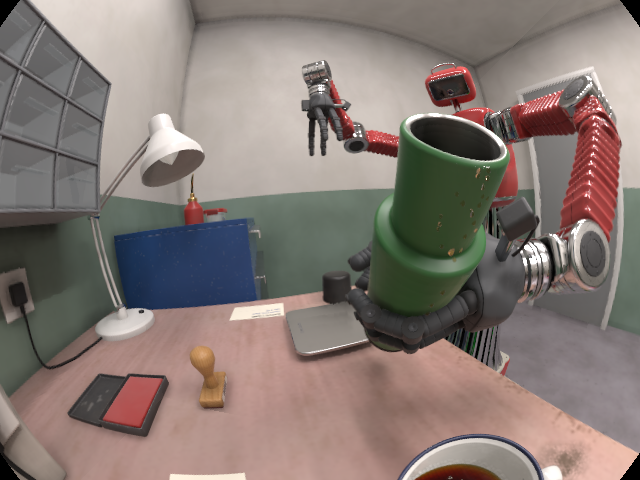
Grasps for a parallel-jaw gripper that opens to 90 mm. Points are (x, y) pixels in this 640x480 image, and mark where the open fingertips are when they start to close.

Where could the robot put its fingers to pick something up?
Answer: [[187, 368], [226, 366]]

